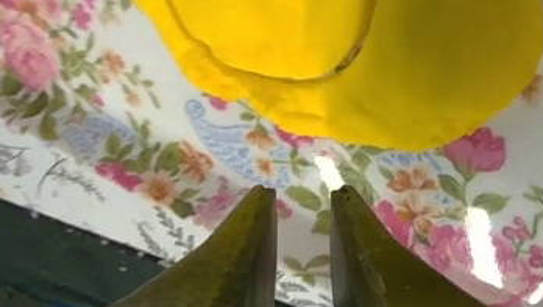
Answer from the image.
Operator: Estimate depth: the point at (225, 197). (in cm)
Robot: 22.4 centimeters from the camera.
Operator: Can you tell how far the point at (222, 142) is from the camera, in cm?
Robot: It's about 21.4 centimeters away.
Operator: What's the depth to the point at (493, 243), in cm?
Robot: The point at (493, 243) sits about 17.1 centimeters away.
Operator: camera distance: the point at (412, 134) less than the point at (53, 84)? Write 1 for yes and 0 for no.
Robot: 1
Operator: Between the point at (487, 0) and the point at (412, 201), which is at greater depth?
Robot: The more distant is the point at (412, 201).
